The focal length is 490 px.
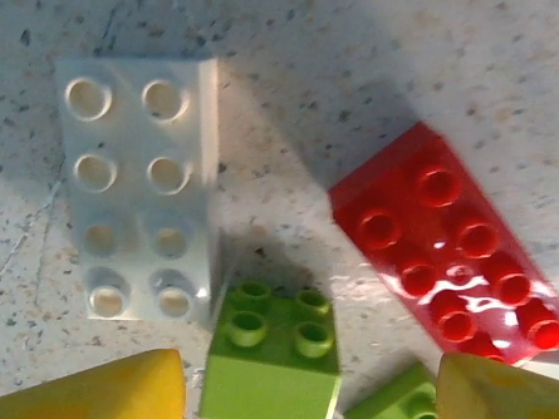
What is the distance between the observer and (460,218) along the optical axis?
0.109m

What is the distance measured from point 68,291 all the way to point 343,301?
8.0 centimetres

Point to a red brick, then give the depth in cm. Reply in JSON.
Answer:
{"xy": [454, 256], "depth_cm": 11.2}

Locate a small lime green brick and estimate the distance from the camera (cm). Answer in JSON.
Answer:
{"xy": [274, 356], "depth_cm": 11.4}

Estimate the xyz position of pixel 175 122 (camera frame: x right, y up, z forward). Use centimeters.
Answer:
(-2.2, 1.9, 10.6)

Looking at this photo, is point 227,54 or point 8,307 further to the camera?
point 8,307

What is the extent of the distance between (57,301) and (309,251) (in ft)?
0.248

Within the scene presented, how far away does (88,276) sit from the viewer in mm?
120

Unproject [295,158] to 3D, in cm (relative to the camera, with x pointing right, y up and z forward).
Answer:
(0.4, 1.3, 12.8)

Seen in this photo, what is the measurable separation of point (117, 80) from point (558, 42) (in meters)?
0.104

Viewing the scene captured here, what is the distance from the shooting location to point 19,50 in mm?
122

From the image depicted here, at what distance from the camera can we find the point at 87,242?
0.115 metres

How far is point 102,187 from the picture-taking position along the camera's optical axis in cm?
10.9

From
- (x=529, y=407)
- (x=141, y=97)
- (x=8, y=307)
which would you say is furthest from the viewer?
(x=8, y=307)

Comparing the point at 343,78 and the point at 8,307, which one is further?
the point at 8,307

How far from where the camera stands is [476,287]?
0.114m

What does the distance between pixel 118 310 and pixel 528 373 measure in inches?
3.52

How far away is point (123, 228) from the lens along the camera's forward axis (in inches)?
4.53

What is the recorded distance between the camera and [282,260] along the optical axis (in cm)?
13.8

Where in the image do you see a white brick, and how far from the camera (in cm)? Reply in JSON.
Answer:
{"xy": [140, 193], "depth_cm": 11.2}
